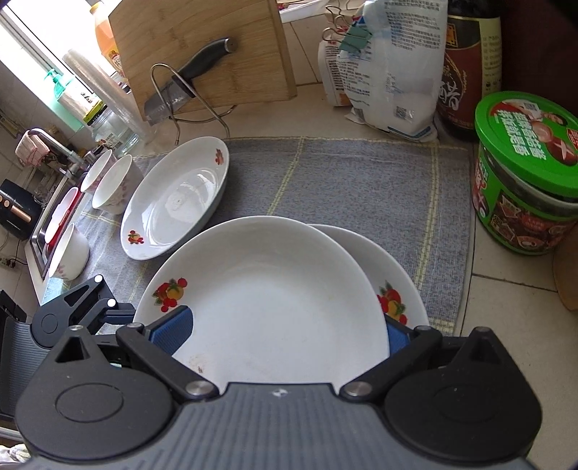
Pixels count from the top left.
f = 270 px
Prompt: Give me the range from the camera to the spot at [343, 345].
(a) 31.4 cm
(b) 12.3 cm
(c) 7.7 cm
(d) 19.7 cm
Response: b

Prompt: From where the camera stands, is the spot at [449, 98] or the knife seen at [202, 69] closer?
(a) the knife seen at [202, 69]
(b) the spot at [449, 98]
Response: b

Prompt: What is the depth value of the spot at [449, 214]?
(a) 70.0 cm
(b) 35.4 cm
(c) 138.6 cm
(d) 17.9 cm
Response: d

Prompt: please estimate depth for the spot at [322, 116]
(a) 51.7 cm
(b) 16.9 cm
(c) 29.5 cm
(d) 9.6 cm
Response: c

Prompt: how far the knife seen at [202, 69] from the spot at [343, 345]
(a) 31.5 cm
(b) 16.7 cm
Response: a

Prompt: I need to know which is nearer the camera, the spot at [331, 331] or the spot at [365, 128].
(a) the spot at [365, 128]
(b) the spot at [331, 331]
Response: b

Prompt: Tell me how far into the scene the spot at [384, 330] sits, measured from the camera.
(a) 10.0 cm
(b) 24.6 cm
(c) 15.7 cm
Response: a

